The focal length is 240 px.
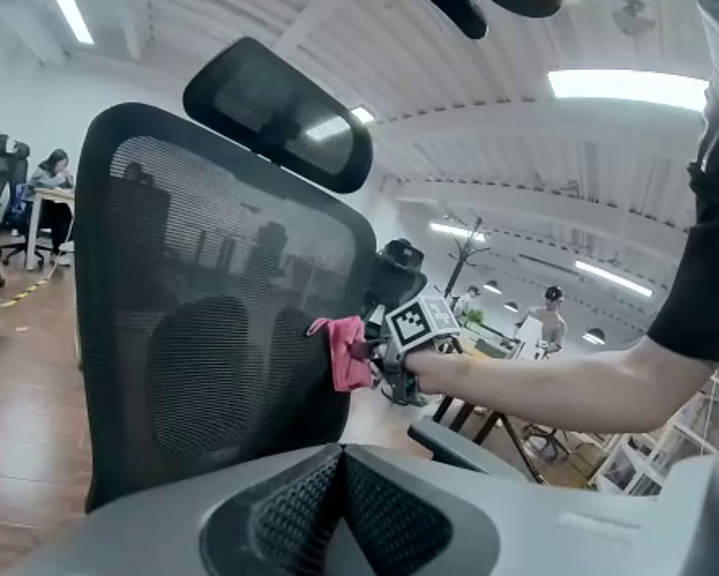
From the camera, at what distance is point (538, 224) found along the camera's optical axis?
3717mm

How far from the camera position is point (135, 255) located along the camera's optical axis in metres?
0.200

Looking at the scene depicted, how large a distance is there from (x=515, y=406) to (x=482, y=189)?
13.194 ft

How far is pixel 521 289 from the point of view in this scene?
475.7cm

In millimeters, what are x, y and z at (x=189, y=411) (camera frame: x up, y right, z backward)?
(-143, -206, -230)

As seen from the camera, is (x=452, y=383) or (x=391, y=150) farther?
(x=391, y=150)

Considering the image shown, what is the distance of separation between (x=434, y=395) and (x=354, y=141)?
459mm

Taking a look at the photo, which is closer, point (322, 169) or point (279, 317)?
point (279, 317)

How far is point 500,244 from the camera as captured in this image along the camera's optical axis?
4.696 m

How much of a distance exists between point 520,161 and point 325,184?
3256mm

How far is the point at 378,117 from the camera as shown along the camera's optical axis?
2984 millimetres

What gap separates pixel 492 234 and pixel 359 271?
5.171m

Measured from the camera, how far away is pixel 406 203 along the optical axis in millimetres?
4939

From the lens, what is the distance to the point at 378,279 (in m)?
1.865

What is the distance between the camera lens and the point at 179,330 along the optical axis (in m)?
0.233

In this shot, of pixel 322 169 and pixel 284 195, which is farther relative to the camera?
pixel 322 169

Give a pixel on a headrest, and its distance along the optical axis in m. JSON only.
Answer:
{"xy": [278, 114], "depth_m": 0.343}

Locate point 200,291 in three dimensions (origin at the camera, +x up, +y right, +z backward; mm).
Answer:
(1, -187, -258)
